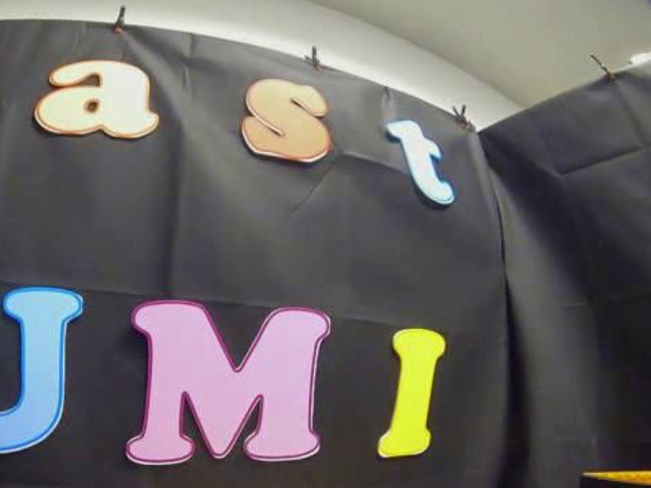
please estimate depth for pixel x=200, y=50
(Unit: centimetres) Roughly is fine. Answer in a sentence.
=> In camera coordinates, pixel x=200, y=50 has a depth of 94 cm.
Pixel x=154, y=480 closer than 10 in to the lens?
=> No
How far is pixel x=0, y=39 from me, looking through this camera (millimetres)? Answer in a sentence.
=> The distance from the camera to pixel x=0, y=39 is 716 mm.
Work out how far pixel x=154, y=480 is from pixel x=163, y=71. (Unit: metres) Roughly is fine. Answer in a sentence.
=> The distance separating pixel x=154, y=480 and pixel x=163, y=71 is roughly 0.94 m.
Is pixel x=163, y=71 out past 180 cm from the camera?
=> No
